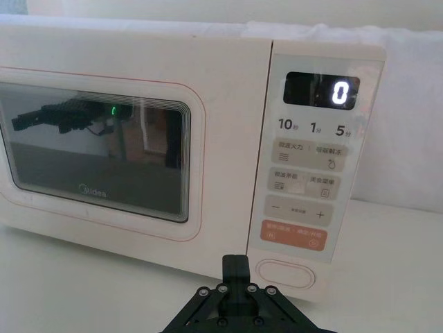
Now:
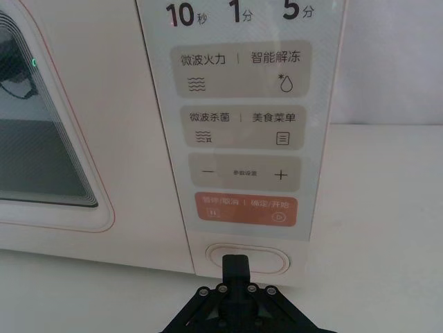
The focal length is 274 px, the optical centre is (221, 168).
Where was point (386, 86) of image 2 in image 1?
[381, 173]
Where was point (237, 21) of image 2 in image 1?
[312, 132]
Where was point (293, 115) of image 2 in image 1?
[333, 181]
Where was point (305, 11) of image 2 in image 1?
[346, 133]
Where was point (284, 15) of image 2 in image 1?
[336, 133]
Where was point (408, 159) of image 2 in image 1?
[397, 230]
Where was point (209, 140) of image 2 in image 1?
[282, 188]
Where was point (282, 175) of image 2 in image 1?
[320, 214]
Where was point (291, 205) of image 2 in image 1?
[323, 236]
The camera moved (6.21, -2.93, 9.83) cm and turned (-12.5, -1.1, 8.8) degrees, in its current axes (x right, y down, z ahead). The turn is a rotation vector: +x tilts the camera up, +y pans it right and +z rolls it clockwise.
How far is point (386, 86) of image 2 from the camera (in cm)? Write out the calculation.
Match in image 1: (381, 173)
Lens distortion: small
Without the rotation = (381, 173) rotated by (12.5, 1.1, -8.8) degrees = (387, 86)
Shift in x = 387 - 386 = 1 px, too small to triangulate
Depth by eye ~ 38.4 cm
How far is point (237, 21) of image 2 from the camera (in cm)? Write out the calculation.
Match in image 1: (312, 132)
Lens distortion: small
Without the rotation = (312, 132) rotated by (12.5, 1.1, -8.8) degrees = (312, 53)
Shift in x = 312 - 237 = 75 px
Pixels from centre = 312 - 221 = 91 px
Depth = (focal length * move right - pixels from centre * move ahead) / shift = (274 * 6.21 - 91 * 9.83) / 75 = (1701.54 - 894.53) / 75 = 807.01 / 75 = 10.8 cm
